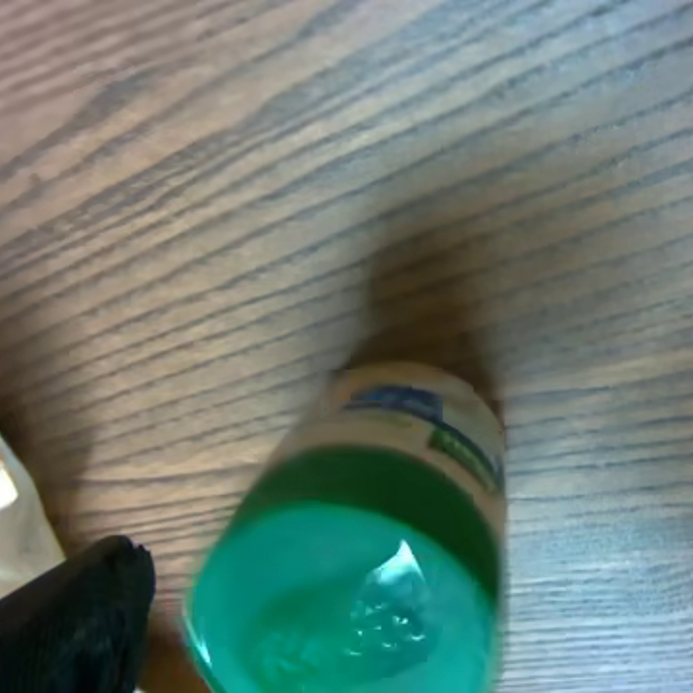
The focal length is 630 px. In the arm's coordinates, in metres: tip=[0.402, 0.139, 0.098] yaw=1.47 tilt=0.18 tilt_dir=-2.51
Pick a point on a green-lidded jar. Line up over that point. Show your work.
Green-lidded jar: at (347, 603)
Going straight down, the gripper lands at: (444, 533)
Gap right in the image ≈ -0.014 m
Gap up in the image ≈ -0.007 m
Image right, in the arm's axes = (cos(yaw), sin(yaw)) = (cos(1.47), sin(1.47)) = (0.101, 0.995)
Image up, in the arm's axes = (-sin(yaw), cos(yaw)) = (-0.995, 0.101)
Move = gap right · image right + gap up · image up = -0.014 · (0.101, 0.995) + (-0.007) · (-0.995, 0.101) = (0.006, -0.015) m
Target = tip + move = (0.402, 0.139) + (0.006, -0.015) = (0.408, 0.124) m
Distance to move = √(0.006² + (-0.015)²) = 0.016 m
Already lined up (within 0.02 m)? 0.016 < 0.02, so yes
